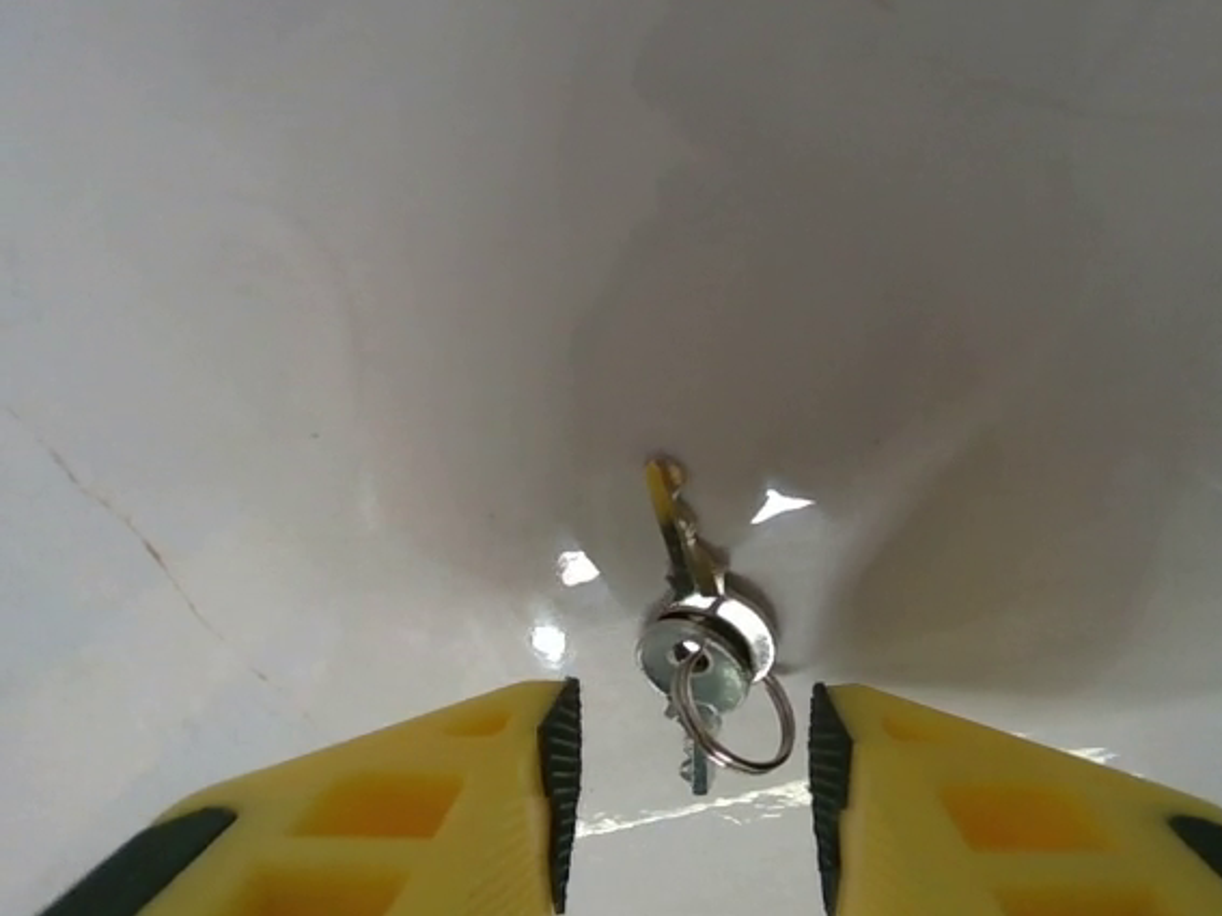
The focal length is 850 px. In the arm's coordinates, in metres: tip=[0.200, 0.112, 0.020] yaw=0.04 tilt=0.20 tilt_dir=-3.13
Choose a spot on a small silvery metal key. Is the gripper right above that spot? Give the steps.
Small silvery metal key: pixel (705, 647)
Going straight down, the gripper lands at: (708, 682)
Error right in the picture ≈ 0.000 m
Error up in the picture ≈ 0.005 m
Picture right, in the arm's axes = (cos(yaw), sin(yaw)) = (cos(0.04), sin(0.04)) = (0.999, 0.040)
Picture up, in the arm's axes = (-sin(yaw), cos(yaw)) = (-0.040, 0.999)
Move = error right × picture right + error up × picture up = 0.000 × (0.999, 0.040) + 0.005 × (-0.040, 0.999) = (0.000, 0.005) m
Goal = tip + move = (0.200, 0.112) + (0.000, 0.005) = (0.200, 0.117) m
Length of the move = √(0.000² + 0.005²) = 0.005 m
Lined up (within 0.02 m)? 0.005 < 0.02, so yes
